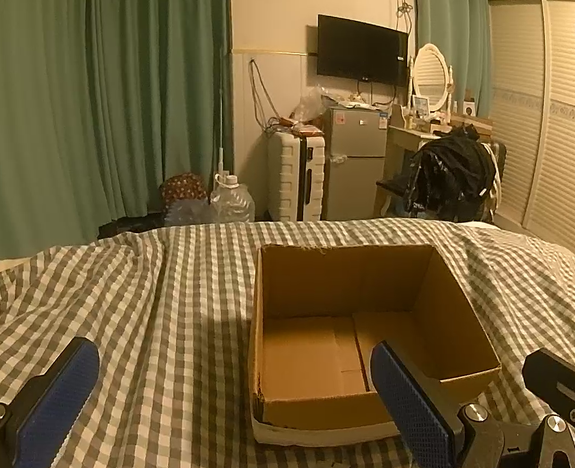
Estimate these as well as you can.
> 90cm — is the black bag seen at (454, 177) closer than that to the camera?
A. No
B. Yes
A
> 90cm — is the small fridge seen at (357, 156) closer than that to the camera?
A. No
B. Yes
A
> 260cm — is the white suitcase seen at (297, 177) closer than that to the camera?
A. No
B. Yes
B
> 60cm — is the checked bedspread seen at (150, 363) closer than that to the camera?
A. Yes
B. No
A
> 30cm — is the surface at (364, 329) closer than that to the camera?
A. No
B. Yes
A
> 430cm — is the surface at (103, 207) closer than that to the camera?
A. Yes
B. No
A
